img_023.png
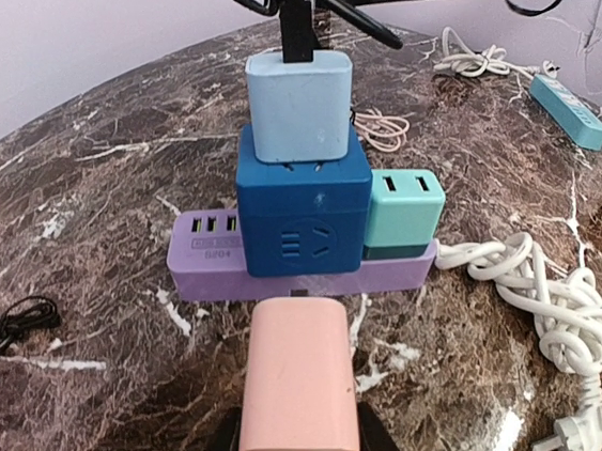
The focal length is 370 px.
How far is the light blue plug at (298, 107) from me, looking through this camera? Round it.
0.14 metres
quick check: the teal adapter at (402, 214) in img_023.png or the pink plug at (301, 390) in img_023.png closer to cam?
the pink plug
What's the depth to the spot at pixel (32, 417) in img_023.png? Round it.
0.15 metres
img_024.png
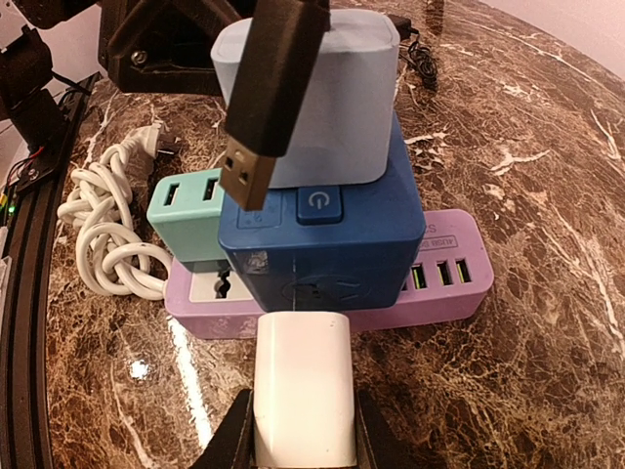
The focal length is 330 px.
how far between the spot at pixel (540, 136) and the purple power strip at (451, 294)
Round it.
0.20 metres
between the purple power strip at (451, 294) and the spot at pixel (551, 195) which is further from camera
the spot at pixel (551, 195)
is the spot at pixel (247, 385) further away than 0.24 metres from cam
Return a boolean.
false
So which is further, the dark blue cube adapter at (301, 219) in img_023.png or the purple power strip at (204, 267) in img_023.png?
the purple power strip
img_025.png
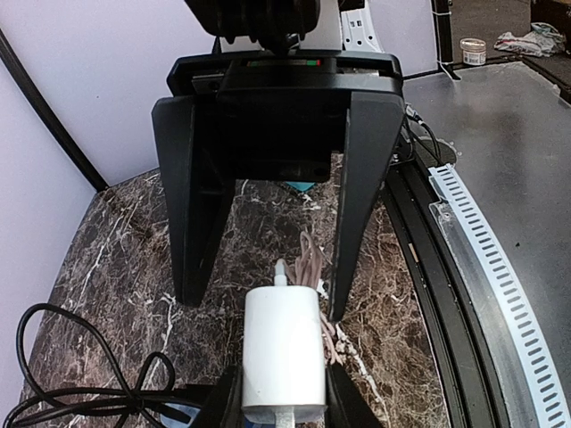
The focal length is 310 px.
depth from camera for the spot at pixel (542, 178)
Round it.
0.34 metres
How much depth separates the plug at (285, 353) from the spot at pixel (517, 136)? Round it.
0.33 metres
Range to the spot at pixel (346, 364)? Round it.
0.29 metres
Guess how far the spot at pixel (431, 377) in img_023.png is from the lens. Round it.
0.18 metres
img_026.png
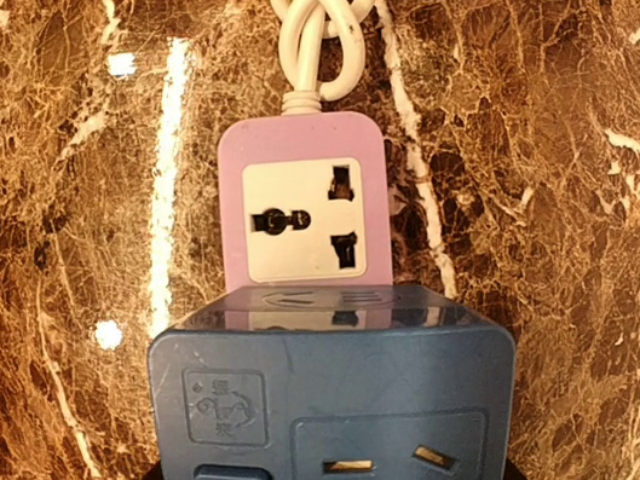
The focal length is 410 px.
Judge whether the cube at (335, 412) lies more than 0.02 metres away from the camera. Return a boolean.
true
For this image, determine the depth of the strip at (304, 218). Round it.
0.11 metres
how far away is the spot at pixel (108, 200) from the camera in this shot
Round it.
0.14 metres
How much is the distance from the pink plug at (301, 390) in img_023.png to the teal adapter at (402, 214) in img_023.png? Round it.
0.12 metres
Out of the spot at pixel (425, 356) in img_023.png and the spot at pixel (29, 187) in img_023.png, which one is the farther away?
the spot at pixel (29, 187) in img_023.png
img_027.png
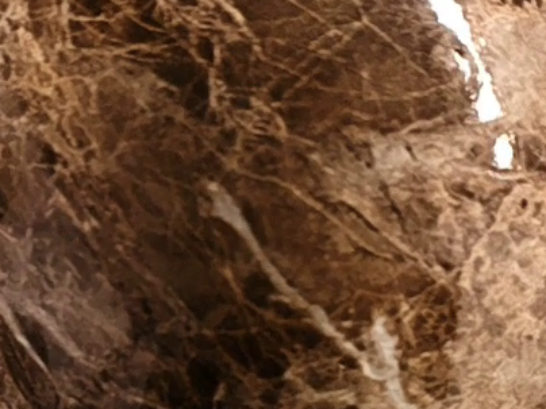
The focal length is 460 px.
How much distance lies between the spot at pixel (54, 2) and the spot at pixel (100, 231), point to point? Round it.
0.04 metres
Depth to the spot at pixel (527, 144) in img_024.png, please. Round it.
0.23 metres
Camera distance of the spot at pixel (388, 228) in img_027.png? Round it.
0.08 metres
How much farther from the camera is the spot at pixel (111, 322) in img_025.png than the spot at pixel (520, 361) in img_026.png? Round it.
0.29 metres
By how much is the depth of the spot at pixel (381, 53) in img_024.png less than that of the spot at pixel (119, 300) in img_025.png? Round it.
0.40 metres
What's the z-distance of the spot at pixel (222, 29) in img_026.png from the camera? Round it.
0.14 metres
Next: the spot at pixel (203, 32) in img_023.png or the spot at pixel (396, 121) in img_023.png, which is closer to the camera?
the spot at pixel (396, 121) in img_023.png
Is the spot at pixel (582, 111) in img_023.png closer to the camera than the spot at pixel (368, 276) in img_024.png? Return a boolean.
false
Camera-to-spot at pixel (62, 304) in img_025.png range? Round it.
0.51 metres
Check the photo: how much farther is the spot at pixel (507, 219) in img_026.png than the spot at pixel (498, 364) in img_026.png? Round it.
0.09 metres
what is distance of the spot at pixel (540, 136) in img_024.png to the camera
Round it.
0.23 metres
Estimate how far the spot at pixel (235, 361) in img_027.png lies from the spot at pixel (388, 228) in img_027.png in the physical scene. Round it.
0.04 metres
